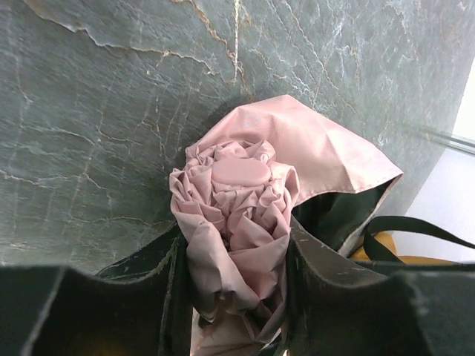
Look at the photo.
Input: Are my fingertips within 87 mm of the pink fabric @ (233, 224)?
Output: Yes.
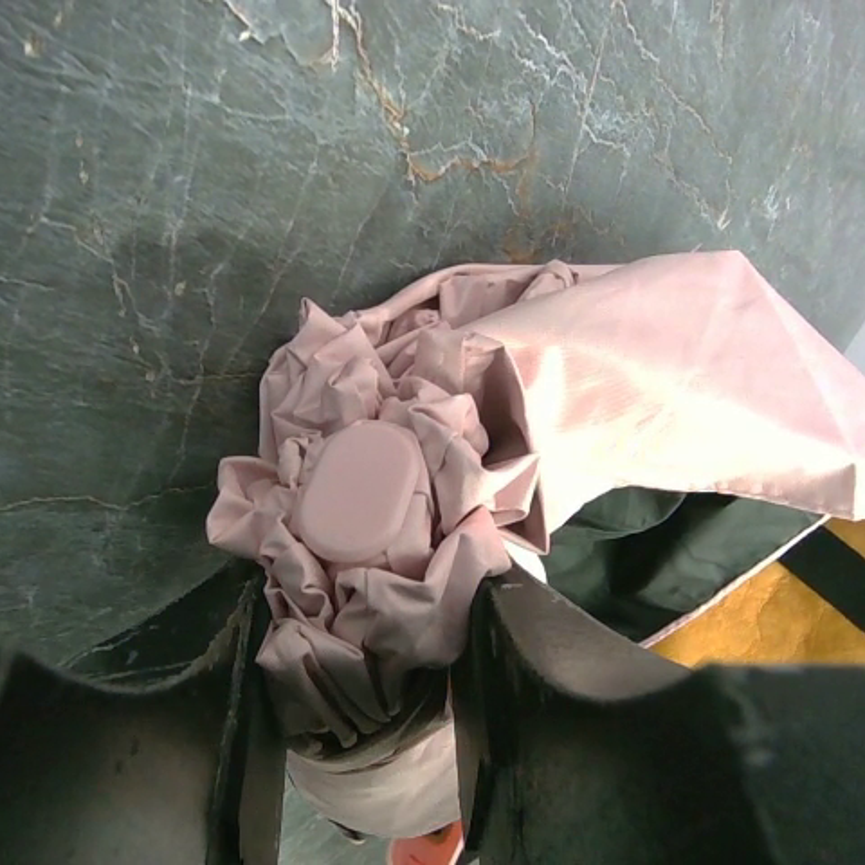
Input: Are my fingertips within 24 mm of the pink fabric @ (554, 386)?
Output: No.
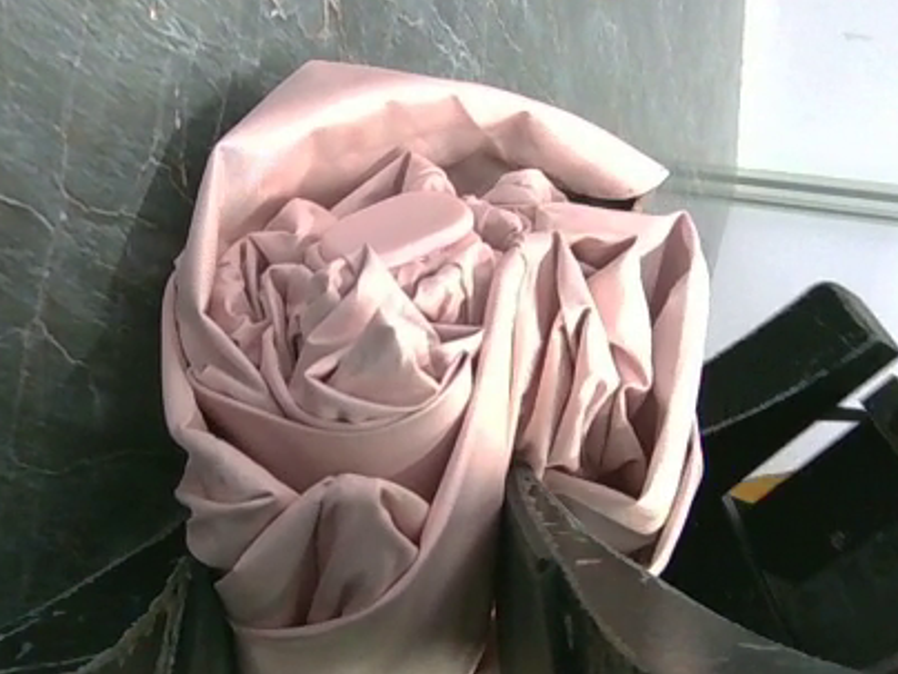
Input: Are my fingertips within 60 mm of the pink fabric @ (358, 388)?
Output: Yes.
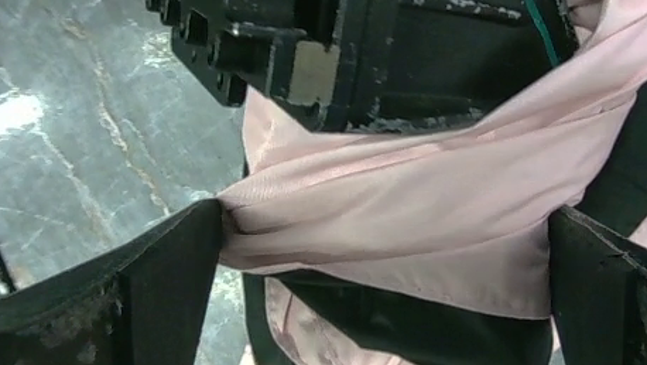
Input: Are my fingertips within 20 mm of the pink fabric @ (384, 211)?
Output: No.
